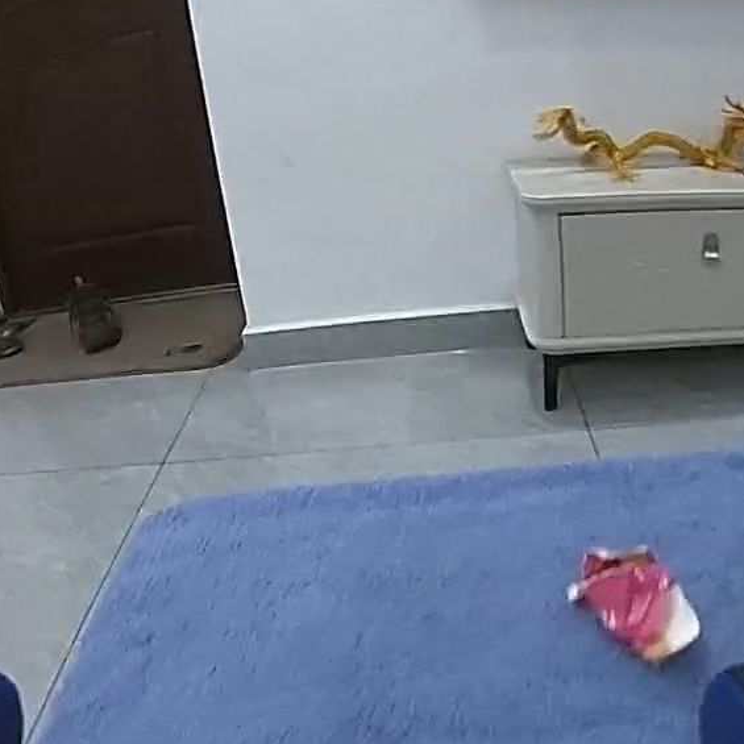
Is a left pan the correct fix for the lone red-white wrapper at pixel <639, 603> being off-centre?
Options: yes | no
no
If this photo were flipped vertically, which side would the lone red-white wrapper at pixel <639, 603> be on, left or right?
Options: right | left
right
